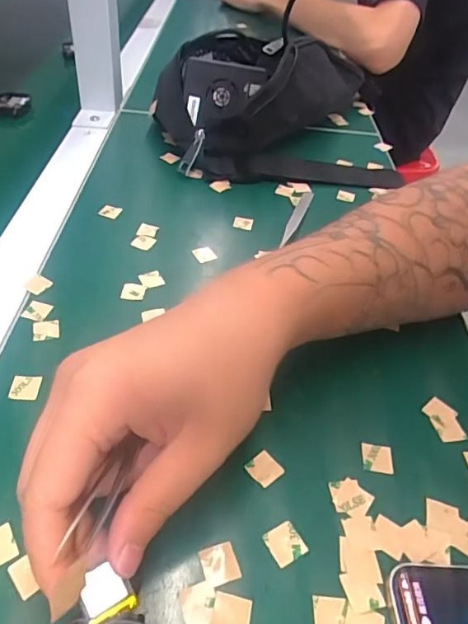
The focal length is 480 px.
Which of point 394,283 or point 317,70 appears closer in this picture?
point 394,283

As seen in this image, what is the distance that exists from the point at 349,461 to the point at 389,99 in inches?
35.60

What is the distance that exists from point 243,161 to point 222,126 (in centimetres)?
3.6

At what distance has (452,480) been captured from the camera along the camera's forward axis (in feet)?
0.838

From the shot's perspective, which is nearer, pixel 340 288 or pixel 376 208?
pixel 340 288

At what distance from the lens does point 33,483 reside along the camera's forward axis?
6.49 inches

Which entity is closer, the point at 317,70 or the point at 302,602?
the point at 302,602

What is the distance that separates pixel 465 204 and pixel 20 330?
28.0cm

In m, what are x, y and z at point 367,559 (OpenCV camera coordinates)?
(0.059, 0.109, 0.222)

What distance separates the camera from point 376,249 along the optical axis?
0.260m

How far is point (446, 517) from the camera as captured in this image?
240mm

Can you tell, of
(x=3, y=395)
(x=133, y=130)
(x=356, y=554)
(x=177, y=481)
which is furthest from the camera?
(x=133, y=130)

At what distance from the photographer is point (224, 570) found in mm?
211

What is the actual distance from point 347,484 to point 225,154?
1.054ft

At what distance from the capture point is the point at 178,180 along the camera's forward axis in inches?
17.30

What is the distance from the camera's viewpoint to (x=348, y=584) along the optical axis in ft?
0.700

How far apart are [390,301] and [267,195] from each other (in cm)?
20.2

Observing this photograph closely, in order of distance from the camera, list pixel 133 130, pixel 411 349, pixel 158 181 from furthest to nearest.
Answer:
pixel 133 130 → pixel 158 181 → pixel 411 349

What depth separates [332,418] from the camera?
27.3 centimetres

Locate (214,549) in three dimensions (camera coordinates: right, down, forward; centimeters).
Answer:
(-0.9, 10.4, 21.6)

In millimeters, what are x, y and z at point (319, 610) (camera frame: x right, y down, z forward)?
(35, 122, 206)

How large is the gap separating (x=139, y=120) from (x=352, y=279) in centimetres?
37.5

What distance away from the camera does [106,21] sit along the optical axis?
465 mm
